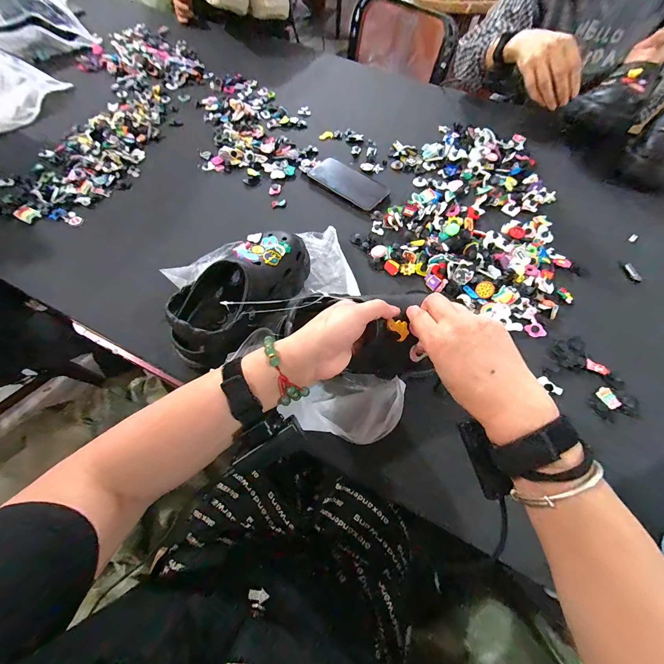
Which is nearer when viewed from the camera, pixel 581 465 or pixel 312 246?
pixel 581 465

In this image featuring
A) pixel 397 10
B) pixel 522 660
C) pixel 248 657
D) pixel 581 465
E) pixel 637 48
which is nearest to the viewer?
pixel 581 465

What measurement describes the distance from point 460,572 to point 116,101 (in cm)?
127.8

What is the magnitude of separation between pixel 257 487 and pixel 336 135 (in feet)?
2.472

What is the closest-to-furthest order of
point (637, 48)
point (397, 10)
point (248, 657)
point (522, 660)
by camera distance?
point (248, 657), point (522, 660), point (637, 48), point (397, 10)

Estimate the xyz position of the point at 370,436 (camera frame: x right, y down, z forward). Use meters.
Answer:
(0.049, 0.131, 0.376)

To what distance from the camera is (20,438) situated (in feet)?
2.745

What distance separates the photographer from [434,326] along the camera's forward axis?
28.6cm

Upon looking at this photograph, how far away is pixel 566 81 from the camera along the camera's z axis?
50.3 centimetres

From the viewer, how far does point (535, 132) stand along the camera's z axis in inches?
26.90

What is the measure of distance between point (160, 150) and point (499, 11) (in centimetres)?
82.6

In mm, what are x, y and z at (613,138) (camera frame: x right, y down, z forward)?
(580, -399, 617)

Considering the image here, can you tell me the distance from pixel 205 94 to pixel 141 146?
0.236 metres

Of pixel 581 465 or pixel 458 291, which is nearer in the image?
pixel 581 465

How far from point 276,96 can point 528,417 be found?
0.878m

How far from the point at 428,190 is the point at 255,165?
357 mm

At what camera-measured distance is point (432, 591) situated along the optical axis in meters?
0.608

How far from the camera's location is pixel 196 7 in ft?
2.970

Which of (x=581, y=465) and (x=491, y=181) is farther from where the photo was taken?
(x=491, y=181)

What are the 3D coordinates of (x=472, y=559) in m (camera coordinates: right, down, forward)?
(0.282, 0.459, 0.602)

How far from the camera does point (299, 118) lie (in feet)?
2.310

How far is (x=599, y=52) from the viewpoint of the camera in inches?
29.86

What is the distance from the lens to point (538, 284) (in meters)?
0.478
